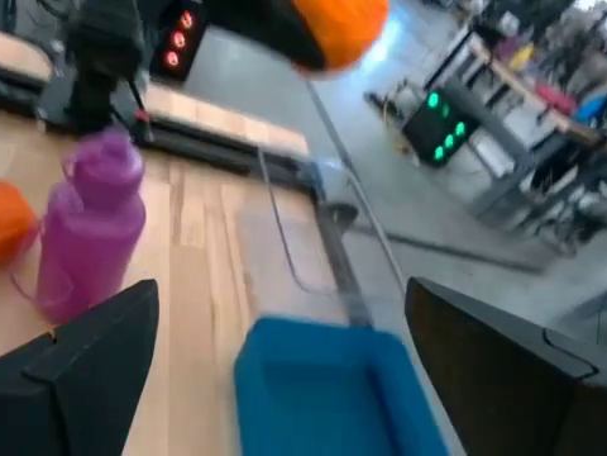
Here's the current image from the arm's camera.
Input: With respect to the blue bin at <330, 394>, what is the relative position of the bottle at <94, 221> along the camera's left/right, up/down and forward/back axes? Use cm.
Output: 19.8 left, then 18.7 up, then 15.4 back
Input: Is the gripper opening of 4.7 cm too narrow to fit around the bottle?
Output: Yes
